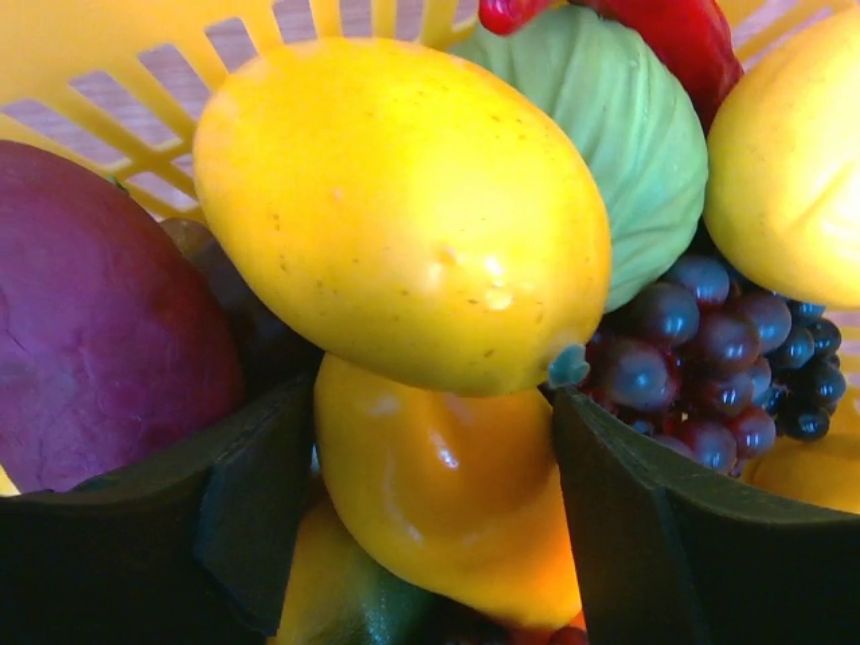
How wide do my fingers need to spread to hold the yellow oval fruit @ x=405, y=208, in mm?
~62 mm
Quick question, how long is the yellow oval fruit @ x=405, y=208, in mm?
~91 mm
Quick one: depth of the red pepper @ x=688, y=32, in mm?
~155 mm
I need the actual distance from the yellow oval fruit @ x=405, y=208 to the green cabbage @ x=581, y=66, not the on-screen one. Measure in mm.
~70 mm
